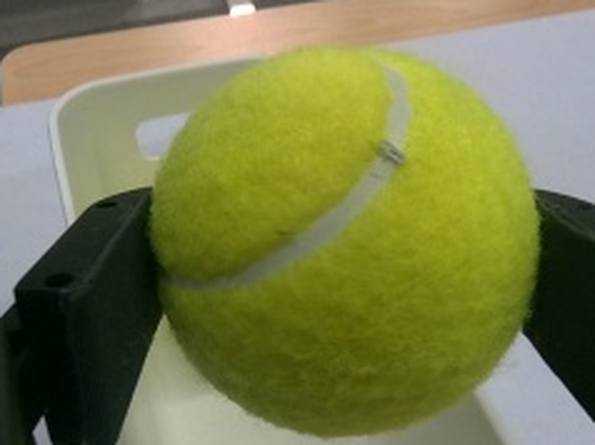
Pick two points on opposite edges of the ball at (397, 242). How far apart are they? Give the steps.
Actual span ≈ 6.6 cm
Edge pixels: (153, 242), (538, 242)
Span in the image = 538 − 153 = 385 px
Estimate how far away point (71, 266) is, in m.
0.079
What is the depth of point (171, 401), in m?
0.229
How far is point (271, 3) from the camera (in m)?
1.620
